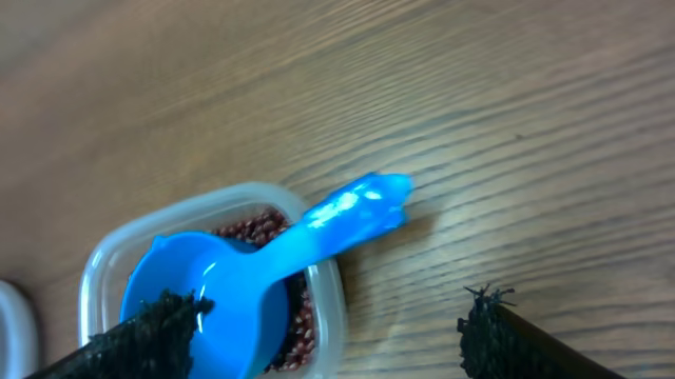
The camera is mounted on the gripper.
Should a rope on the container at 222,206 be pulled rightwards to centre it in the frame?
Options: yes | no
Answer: yes
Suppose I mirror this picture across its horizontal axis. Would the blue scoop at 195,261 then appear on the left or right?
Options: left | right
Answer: left
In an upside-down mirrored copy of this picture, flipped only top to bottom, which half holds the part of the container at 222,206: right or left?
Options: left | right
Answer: left
